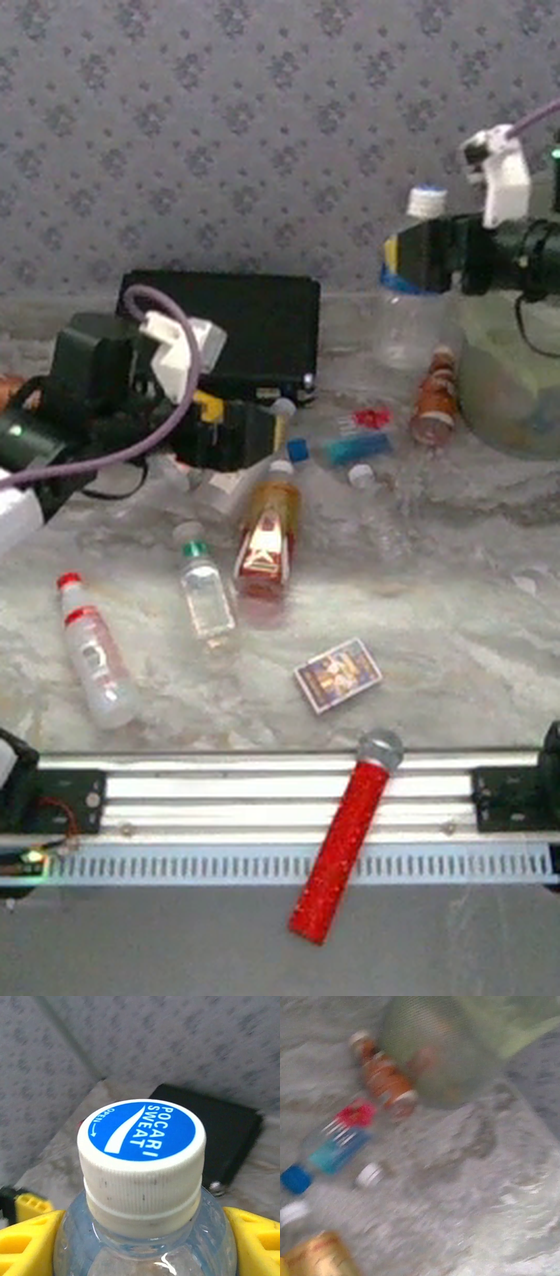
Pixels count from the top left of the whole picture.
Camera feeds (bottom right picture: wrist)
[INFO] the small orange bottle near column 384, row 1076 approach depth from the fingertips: 36.6 cm
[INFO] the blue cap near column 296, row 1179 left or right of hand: left
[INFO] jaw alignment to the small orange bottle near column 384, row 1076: left by 7.3 cm, up by 0.1 cm
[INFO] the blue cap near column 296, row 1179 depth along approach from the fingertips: 20.6 cm
